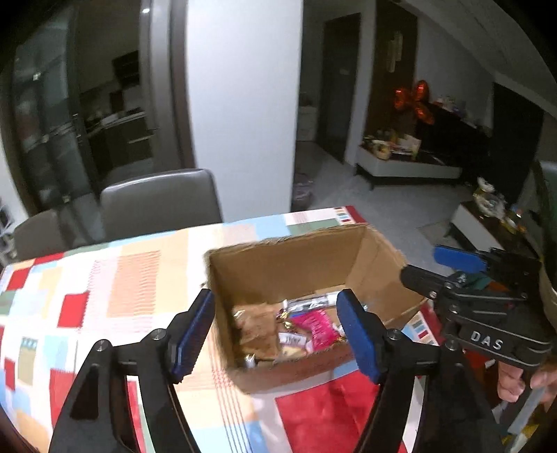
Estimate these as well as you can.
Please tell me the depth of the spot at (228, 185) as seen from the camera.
128.1cm
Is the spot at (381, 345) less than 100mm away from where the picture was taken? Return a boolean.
True
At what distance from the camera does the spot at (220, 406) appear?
22.3cm
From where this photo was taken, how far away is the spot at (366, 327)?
8.5cm
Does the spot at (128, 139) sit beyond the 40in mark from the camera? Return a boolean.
True
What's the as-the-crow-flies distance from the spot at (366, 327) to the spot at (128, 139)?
340.7cm
